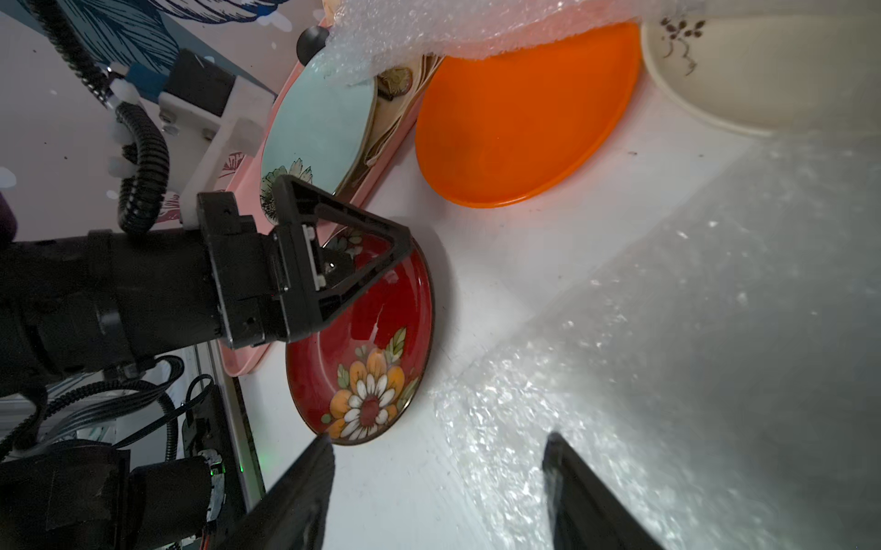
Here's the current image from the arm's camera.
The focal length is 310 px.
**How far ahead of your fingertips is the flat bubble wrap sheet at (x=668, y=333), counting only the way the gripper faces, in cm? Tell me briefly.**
5.5 cm ahead.

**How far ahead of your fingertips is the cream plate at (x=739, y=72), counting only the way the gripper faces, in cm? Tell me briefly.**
10.9 cm ahead.

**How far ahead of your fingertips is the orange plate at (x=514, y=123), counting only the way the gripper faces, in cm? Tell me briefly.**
16.9 cm ahead.

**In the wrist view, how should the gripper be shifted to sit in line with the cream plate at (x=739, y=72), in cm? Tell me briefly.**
It needs 14.2 cm right and 10.2 cm up.

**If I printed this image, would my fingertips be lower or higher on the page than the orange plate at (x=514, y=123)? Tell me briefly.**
The fingertips are lower in the image.

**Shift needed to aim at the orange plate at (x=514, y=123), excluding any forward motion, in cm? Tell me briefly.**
Translate 5.1 cm right and 7.8 cm up.

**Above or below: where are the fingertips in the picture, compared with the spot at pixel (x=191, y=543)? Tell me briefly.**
In the picture, the fingertips are above the spot at pixel (x=191, y=543).

